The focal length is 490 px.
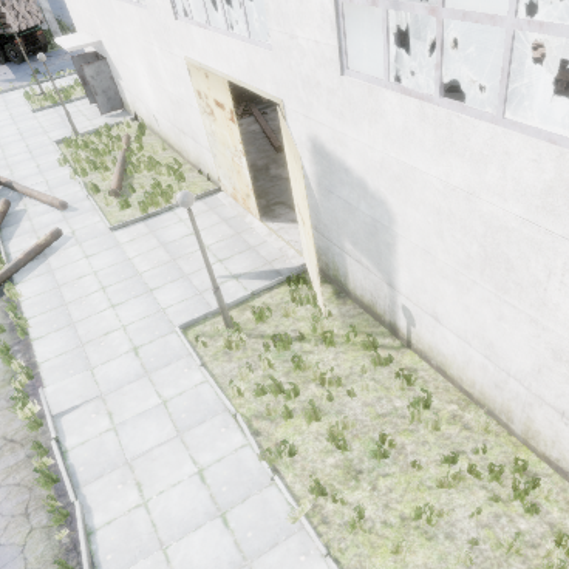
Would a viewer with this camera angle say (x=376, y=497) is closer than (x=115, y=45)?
Yes

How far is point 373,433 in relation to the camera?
8.50m

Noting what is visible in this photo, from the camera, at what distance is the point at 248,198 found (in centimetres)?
1536

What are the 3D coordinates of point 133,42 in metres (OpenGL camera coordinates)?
(-5.20, 8.38, -19.68)

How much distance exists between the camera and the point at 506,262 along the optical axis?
6.62m

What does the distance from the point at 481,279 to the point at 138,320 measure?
841 centimetres

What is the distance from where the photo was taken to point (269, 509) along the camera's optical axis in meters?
7.69

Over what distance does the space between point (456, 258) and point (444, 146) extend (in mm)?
1686

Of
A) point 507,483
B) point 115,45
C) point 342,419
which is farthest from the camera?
point 115,45

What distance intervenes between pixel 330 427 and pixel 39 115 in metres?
26.2

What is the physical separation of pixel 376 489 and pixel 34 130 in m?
25.1

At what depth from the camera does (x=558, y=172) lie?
5.41 meters

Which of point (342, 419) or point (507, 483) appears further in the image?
point (342, 419)

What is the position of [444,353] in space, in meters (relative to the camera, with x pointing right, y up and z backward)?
(3.01, -1.31, -8.90)

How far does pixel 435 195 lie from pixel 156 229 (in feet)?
34.8

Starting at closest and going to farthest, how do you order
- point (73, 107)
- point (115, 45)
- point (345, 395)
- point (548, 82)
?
point (345, 395) → point (548, 82) → point (115, 45) → point (73, 107)

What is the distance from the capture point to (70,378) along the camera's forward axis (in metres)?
11.1

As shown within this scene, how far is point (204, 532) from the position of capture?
7588mm

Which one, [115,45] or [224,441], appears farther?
[115,45]

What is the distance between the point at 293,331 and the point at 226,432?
9.58ft

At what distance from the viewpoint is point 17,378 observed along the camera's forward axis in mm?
11533

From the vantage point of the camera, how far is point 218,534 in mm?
7520

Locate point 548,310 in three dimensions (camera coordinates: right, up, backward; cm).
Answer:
(349, -34, -622)
